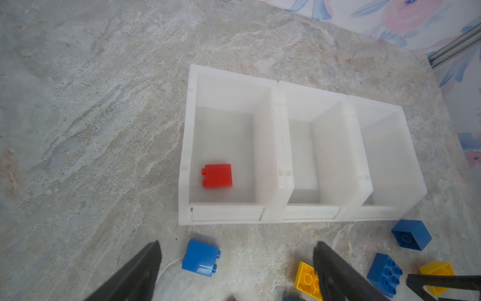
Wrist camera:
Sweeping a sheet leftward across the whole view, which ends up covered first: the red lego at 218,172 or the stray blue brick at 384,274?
The stray blue brick
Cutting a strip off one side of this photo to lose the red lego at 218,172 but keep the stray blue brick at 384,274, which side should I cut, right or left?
Left
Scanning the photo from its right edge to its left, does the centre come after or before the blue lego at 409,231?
After
